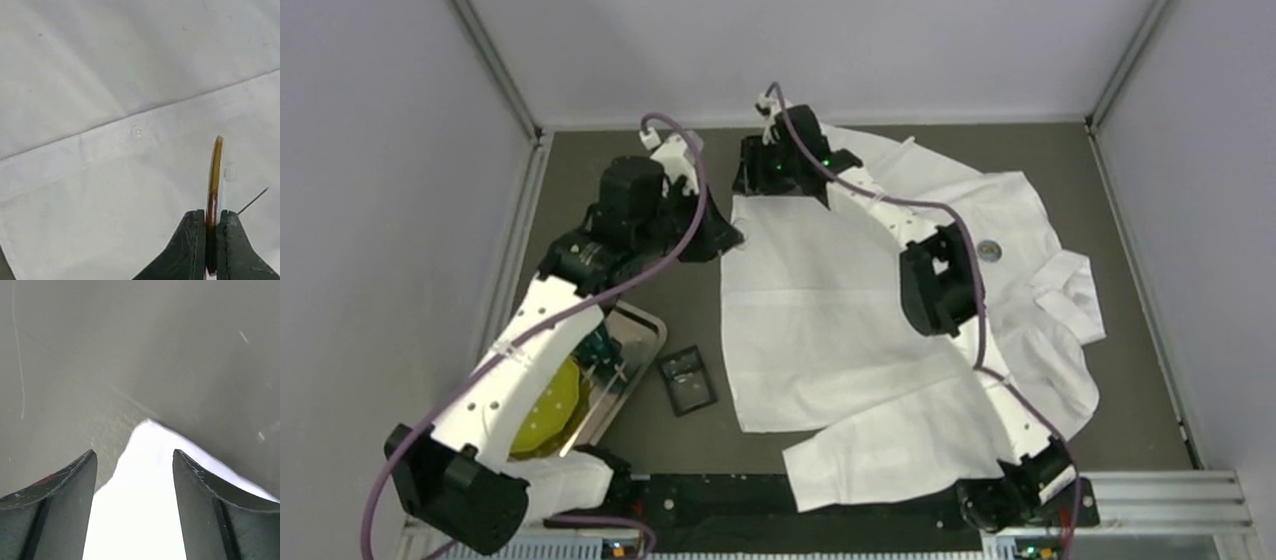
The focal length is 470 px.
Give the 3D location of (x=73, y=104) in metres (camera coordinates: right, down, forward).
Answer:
(-0.051, -0.027, 0.383)

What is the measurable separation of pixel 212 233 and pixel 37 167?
0.877 feet

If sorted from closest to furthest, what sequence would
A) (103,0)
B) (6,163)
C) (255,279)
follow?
(255,279) < (6,163) < (103,0)

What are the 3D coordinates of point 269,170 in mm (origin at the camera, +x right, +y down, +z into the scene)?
(124, 29, 435)

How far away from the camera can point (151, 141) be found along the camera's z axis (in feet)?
1.31

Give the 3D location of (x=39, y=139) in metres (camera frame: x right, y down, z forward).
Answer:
(-0.075, 0.000, 0.371)

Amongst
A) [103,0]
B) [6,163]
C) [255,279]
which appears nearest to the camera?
[255,279]

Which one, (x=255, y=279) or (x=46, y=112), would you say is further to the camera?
(x=46, y=112)

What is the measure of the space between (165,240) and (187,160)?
7.1cm

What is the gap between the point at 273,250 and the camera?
424 mm

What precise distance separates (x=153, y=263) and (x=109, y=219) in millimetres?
288

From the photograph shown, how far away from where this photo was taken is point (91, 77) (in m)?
0.39

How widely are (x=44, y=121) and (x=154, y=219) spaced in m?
0.12

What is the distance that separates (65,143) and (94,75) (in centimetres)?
6.0

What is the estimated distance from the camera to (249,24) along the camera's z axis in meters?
0.44

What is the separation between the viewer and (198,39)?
16.70 inches

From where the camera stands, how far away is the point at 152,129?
1.318 feet

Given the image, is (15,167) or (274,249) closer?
(15,167)

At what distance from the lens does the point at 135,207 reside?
15.37 inches

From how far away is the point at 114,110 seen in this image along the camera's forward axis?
0.39 m

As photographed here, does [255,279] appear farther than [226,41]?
No

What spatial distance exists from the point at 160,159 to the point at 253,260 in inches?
11.99

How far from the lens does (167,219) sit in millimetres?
398
